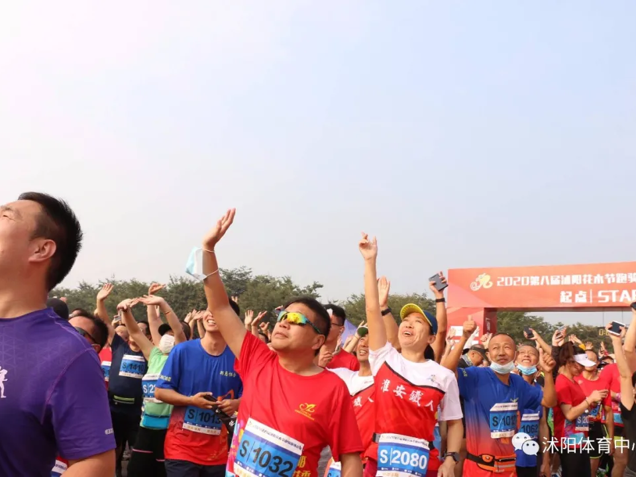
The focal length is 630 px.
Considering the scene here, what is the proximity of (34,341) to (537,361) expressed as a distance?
710cm

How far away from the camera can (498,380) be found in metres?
6.56

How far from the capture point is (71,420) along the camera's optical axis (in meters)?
2.04

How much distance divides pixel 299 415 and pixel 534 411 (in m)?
4.54

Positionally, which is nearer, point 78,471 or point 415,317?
point 78,471

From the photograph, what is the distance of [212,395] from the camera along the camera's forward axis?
546 centimetres

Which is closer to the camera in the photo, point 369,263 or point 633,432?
point 369,263

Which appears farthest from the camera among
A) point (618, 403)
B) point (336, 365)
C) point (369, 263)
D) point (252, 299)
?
point (252, 299)

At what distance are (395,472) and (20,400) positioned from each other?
3.38 m

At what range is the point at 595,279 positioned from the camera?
25.5m

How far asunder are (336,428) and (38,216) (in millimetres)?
1959

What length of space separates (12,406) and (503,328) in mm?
43325

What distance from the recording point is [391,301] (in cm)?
5038

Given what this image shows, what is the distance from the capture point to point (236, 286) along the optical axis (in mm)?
51309

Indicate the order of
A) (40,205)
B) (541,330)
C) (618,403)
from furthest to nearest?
1. (541,330)
2. (618,403)
3. (40,205)

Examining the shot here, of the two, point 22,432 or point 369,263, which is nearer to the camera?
point 22,432

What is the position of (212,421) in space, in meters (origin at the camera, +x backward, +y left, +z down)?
(-5.50, 0.92, 1.60)

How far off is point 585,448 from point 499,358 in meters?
2.97

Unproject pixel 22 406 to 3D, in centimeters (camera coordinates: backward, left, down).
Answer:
(-201, 94, 54)

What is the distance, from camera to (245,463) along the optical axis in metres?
3.41

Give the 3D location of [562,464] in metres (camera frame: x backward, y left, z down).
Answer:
(-8.28, -3.21, 2.96)

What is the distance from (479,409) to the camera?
637cm

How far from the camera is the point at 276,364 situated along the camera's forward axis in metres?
3.79
